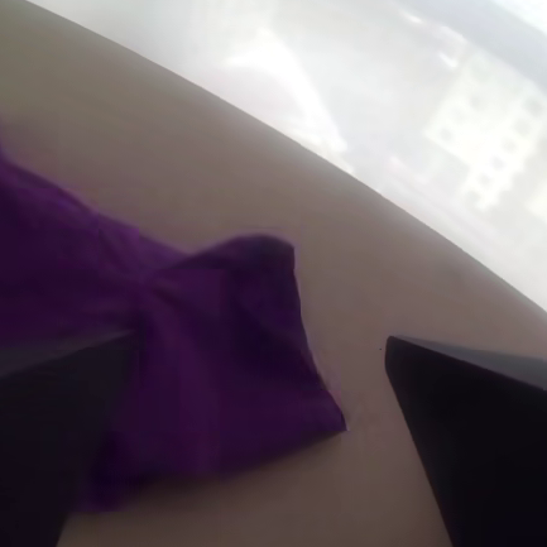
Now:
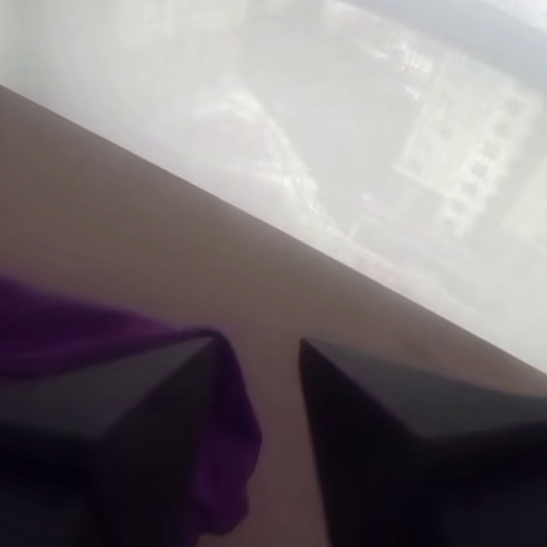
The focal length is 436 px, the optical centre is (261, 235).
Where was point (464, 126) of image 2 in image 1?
[495, 121]
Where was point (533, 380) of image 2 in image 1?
[529, 307]
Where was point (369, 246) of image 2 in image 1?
[413, 205]
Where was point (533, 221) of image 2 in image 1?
[542, 198]
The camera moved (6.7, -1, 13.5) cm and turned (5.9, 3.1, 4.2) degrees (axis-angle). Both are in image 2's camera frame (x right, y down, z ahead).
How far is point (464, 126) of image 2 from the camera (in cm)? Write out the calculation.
In image 1: (495, 121)
Lens distortion: too large to triangulate
Estimated depth ≈ 40.0 cm
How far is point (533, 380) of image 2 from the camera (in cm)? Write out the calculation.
In image 1: (529, 307)
Lens distortion: too large to triangulate
Estimated depth ≈ 25.7 cm
